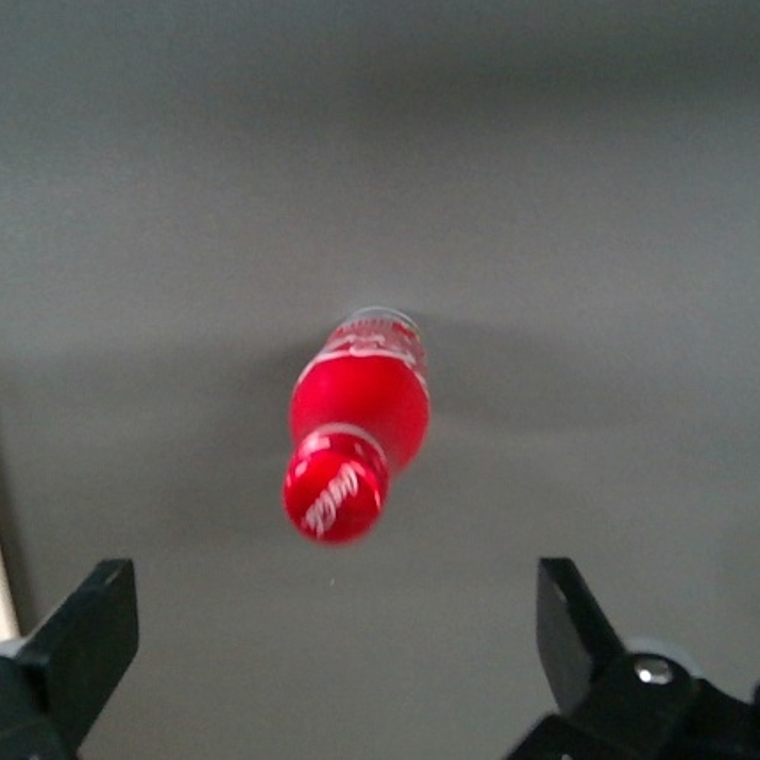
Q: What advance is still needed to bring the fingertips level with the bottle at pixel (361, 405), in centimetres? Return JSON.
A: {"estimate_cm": 5.6}
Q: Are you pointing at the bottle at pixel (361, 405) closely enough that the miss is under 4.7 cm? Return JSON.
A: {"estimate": true}
